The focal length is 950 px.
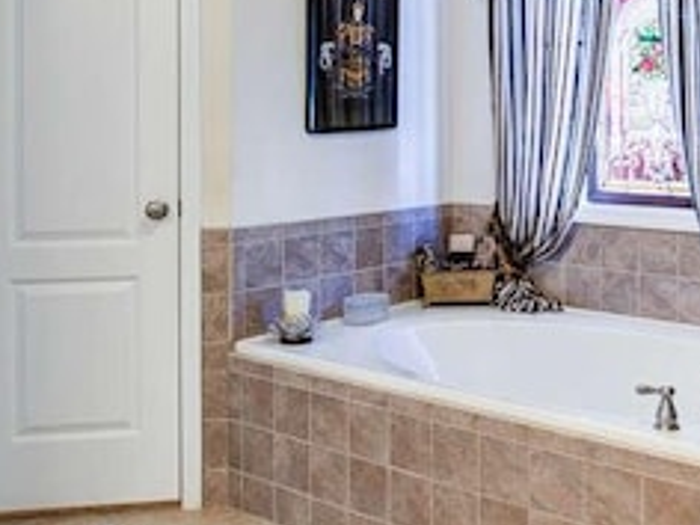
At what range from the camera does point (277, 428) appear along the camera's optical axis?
3236 millimetres

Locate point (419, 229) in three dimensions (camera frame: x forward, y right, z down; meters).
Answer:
(3.90, 0.29, -0.13)

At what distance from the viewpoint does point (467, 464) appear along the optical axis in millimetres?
2678

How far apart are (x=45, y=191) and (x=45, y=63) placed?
0.41 meters

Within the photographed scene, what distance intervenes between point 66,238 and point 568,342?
1720 mm

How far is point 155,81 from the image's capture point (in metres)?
3.29

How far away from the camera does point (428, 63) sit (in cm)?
385

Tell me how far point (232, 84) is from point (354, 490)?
1.36 metres

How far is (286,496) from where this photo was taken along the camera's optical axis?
3.23 m

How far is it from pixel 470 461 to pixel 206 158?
4.46 ft

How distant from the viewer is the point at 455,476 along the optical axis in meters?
2.71

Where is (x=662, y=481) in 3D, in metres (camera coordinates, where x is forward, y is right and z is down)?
(2.24, 0.74, 0.52)

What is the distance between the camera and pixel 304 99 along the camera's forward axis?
3461 mm

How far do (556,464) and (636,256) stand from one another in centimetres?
120

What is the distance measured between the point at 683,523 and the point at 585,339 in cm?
121

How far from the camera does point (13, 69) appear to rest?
329 centimetres

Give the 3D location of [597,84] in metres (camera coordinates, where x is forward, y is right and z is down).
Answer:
(3.40, 0.91, -0.66)

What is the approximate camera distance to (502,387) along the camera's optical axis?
3494 millimetres
